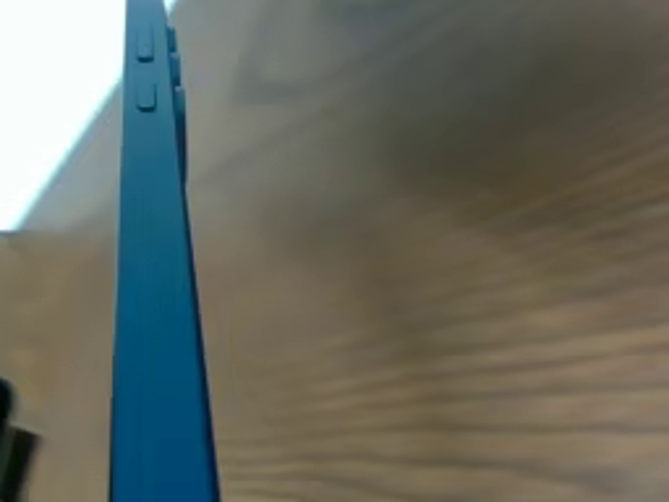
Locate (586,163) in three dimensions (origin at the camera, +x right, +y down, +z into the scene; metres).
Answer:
(0.085, -0.030, 0.325)

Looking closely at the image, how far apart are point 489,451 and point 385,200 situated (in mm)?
122

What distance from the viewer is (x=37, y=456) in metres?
0.861

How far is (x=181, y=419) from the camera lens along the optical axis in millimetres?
78

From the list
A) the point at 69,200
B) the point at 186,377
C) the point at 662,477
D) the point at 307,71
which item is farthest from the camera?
the point at 69,200

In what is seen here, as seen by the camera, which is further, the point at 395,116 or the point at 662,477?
the point at 395,116

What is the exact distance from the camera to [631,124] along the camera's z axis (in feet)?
1.021

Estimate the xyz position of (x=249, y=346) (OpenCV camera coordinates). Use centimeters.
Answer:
(-5.2, 5.7, 50.9)

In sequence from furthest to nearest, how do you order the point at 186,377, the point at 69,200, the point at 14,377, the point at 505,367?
the point at 14,377 → the point at 69,200 → the point at 505,367 → the point at 186,377

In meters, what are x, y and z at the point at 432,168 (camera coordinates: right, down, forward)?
(0.039, -0.034, 0.384)

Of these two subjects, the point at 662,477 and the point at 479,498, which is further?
the point at 479,498

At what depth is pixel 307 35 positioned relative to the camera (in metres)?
0.453

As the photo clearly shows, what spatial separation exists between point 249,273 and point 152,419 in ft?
1.409

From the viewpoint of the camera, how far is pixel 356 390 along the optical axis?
1.403 ft

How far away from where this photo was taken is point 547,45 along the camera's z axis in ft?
1.106

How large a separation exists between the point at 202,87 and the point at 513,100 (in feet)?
0.815

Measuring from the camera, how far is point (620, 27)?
0.314 m

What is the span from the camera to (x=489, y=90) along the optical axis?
35.9 centimetres

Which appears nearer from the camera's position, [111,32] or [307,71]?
[307,71]

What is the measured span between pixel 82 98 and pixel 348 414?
36.4cm

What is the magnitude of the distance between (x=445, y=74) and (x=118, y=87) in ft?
1.170

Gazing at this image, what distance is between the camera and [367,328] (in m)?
0.421

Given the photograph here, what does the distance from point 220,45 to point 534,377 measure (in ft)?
0.942
